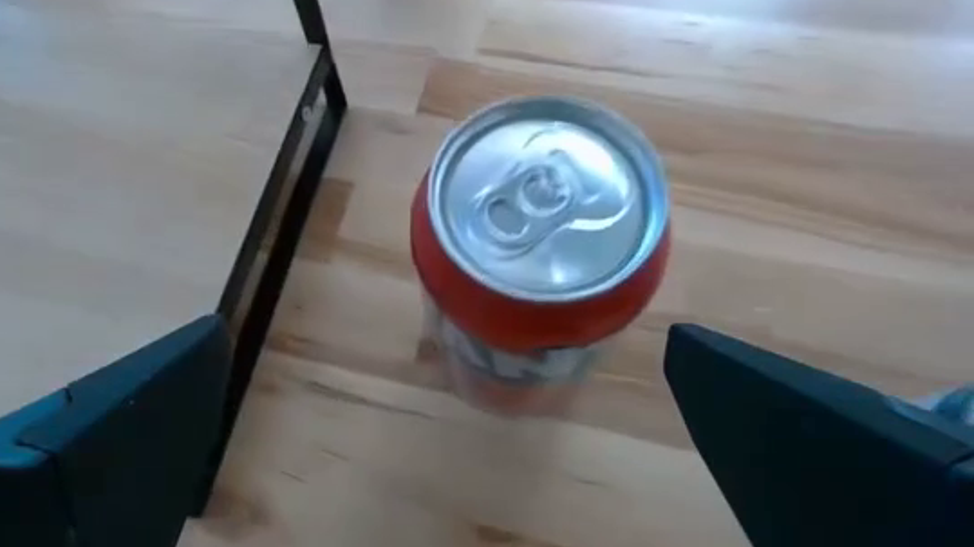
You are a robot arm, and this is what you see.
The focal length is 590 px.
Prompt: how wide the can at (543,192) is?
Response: Probably around 2.3 inches.

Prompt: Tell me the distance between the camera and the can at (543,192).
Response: About 5.5 inches from the camera.

